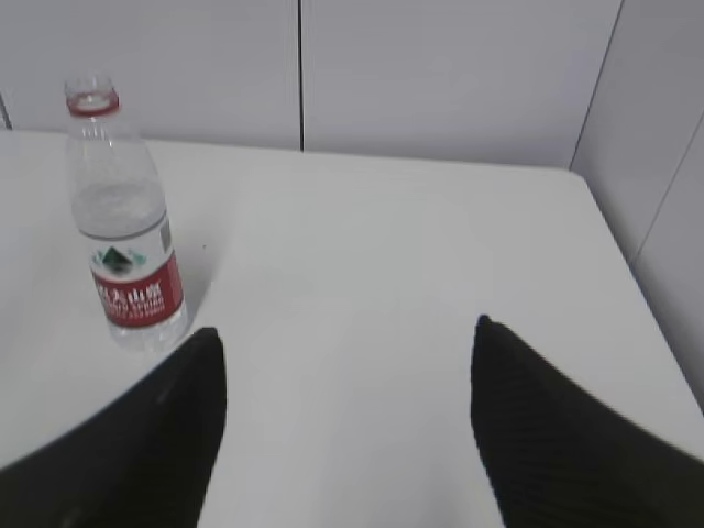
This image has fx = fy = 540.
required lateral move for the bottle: left
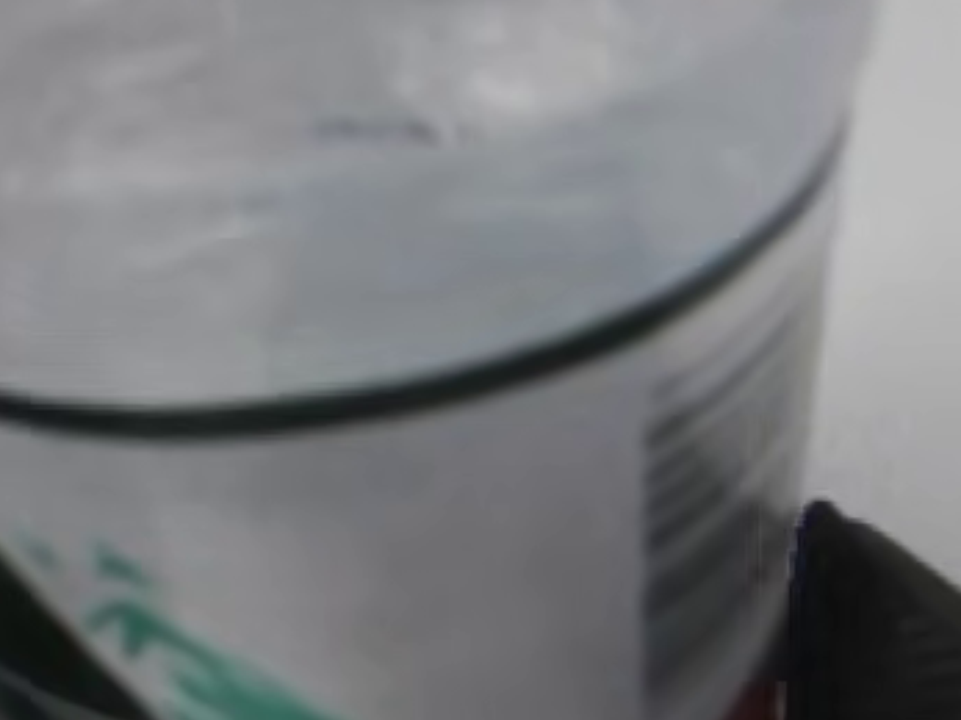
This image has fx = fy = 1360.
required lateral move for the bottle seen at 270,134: left
